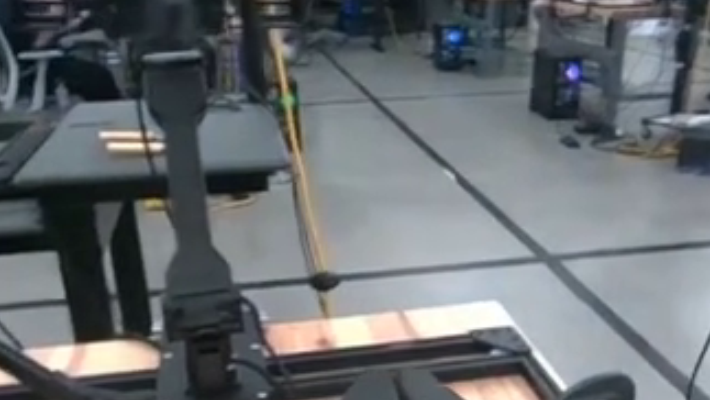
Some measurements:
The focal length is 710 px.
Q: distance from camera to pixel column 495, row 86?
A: approx. 654.2 cm
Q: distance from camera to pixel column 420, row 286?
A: approx. 299.8 cm
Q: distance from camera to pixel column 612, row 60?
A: approx. 509.9 cm
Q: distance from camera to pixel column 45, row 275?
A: approx. 303.4 cm
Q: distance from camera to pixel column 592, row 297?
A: approx. 289.2 cm
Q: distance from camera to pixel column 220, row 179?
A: approx. 119.0 cm
